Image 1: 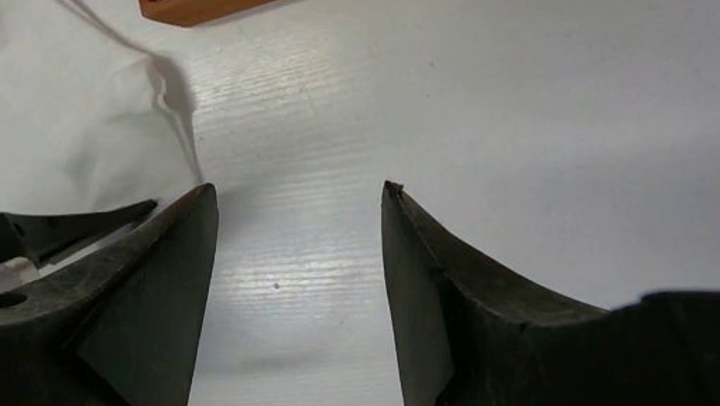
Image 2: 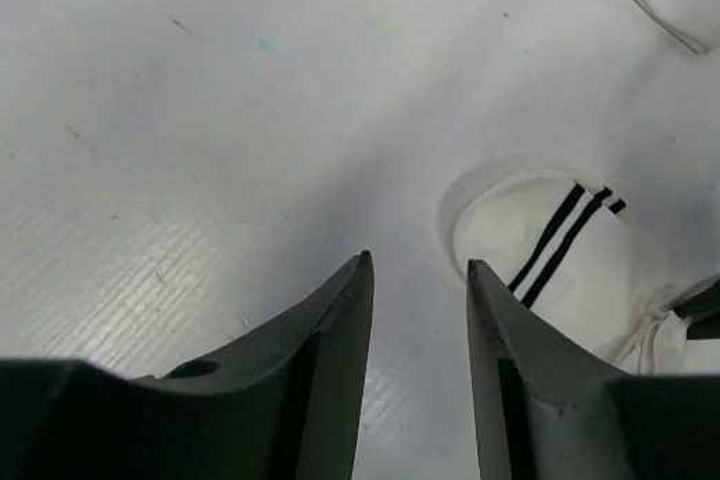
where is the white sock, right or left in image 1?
left

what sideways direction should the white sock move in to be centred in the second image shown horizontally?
left

